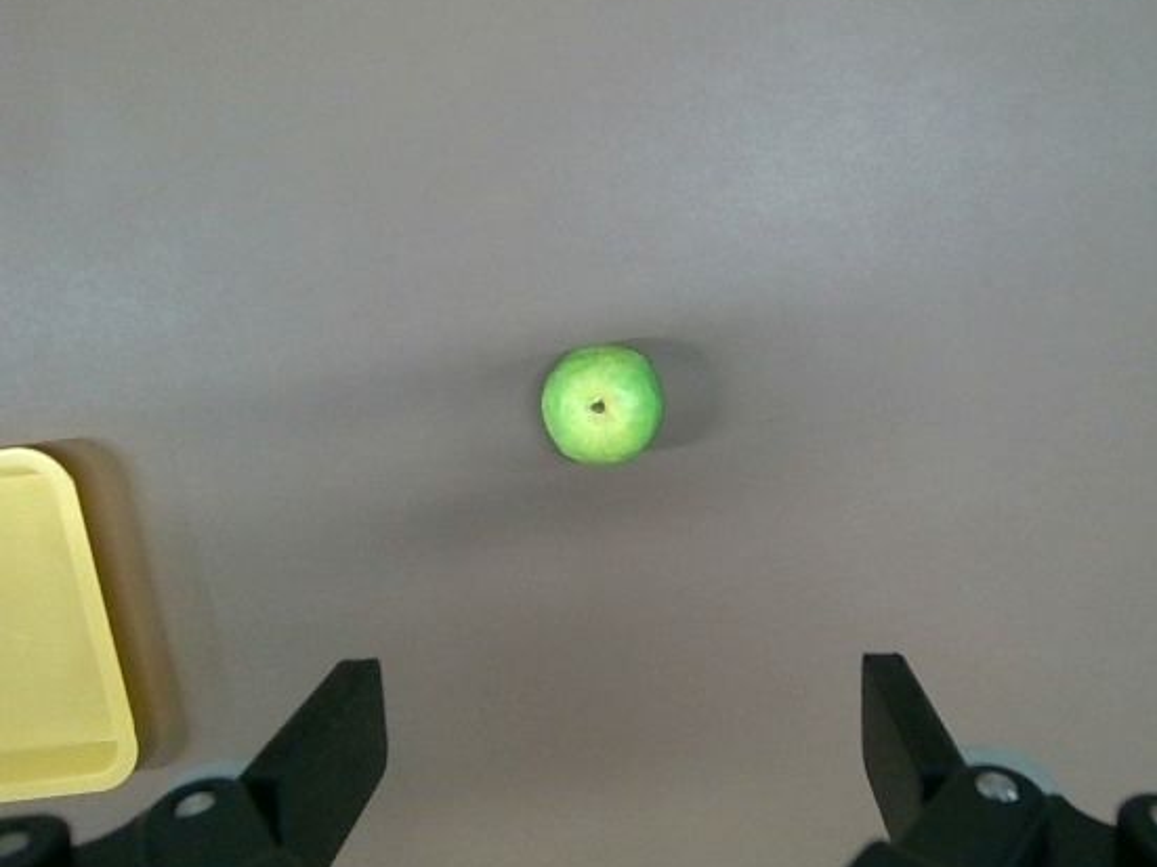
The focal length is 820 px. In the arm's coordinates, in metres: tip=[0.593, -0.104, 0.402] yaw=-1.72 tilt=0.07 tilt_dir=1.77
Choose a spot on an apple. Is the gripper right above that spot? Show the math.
Apple: at (603, 393)
Spot straight below the gripper: (692, 379)
Offset right in the picture ≈ -0.053 m
Offset up in the picture ≈ 0.001 m
Picture right, in the arm's axes = (cos(yaw), sin(yaw)) = (cos(-1.72), sin(-1.72)) = (-0.149, -0.989)
Picture up, in the arm's axes = (-sin(yaw), cos(yaw)) = (0.989, -0.149)
Move = offset right × picture right + offset up × picture up = -0.053 × (-0.149, -0.989) + 0.001 × (0.989, -0.149) = (0.009, 0.052) m
Target = tip + move = (0.593, -0.104) + (0.009, 0.052) = (0.602, -0.052) m
Length of the move = √(0.009² + 0.052²) = 0.053 m
Lined up (within 0.02 m)? 0.053 ≥ 0.02, so no
